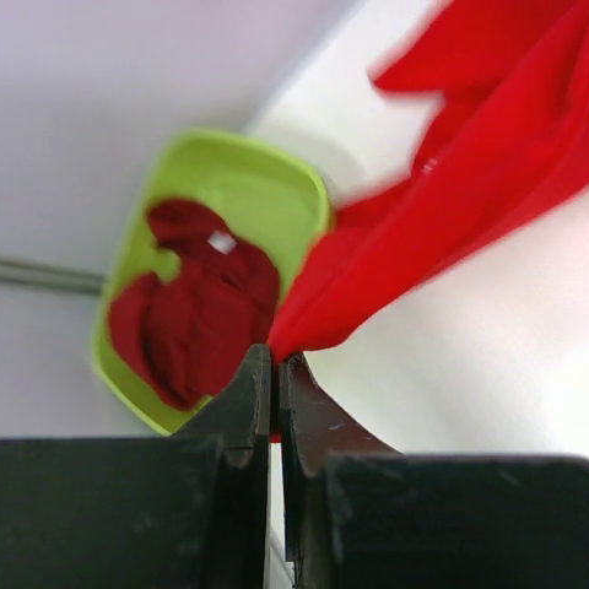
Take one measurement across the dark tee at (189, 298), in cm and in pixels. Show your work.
Actual span ≈ 21.2 cm
Edges: (132, 369), (239, 237)
Span in the image = sqrt((239 - 132)^2 + (369 - 237)^2) = 170 px
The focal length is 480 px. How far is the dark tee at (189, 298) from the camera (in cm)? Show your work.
Depth = focal length * actual span / span in the image = 480 * 21.2 / 170 = 59.9 cm
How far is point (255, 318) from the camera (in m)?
0.577
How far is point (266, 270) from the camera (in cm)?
59.2
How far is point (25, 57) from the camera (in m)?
0.456
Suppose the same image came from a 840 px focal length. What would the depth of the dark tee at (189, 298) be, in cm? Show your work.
Depth = focal length * actual span / span in the image = 840 * 21.2 / 170 = 104.8 cm
